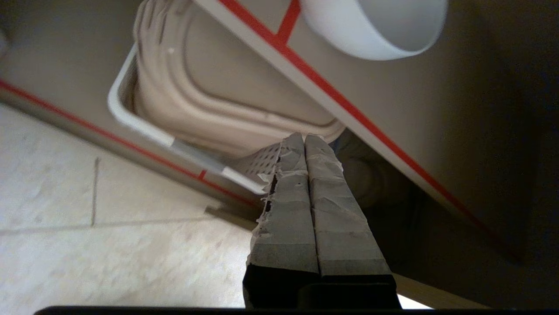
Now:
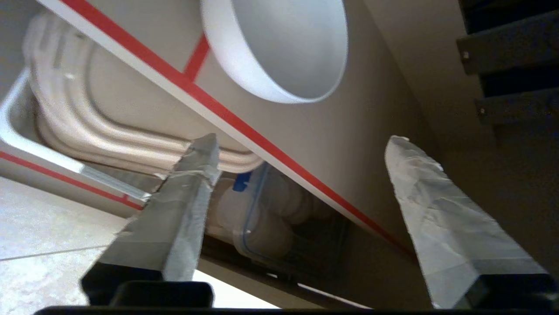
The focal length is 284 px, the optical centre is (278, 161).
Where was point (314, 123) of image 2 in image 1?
[399, 89]
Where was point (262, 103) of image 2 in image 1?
[349, 66]
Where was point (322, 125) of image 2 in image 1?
[407, 92]
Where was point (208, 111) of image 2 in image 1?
[299, 72]
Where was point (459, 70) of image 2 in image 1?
out of view
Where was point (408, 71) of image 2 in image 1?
[501, 34]
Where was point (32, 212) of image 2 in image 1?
[127, 186]
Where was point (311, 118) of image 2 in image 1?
[395, 84]
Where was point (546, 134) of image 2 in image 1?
out of view
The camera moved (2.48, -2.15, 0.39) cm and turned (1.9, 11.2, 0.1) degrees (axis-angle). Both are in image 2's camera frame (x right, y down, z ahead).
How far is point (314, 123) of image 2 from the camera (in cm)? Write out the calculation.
Same point in image 1: (399, 89)
Lens distortion: small
Without the rotation = (399, 89) rotated by (-1.9, -11.2, -0.1) degrees = (337, 103)
Shift in x = 337 − 314 = 23 px
Pixels from centre = 337 − 278 = 59 px
Depth = (focal length × move right − pixels from centre × move ahead) / shift = (284 × 2.48 − 59 × 0.39) / 23 = (704.32 − 23.01) / 23 = 681.31 / 23 = 29.6 cm
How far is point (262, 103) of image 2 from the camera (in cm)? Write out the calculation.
Same point in image 1: (349, 66)
Lens distortion: small
Without the rotation = (349, 66) rotated by (-1.9, -11.2, -0.1) degrees = (291, 79)
Shift in x = 291 − 262 = 29 px
Pixels from centre = 291 − 278 = 13 px
Depth = (focal length × move right − pixels from centre × move ahead) / shift = (284 × 2.48 − 13 × 0.39) / 29 = (704.32 − 5.07) / 29 = 699.25 / 29 = 24.1 cm
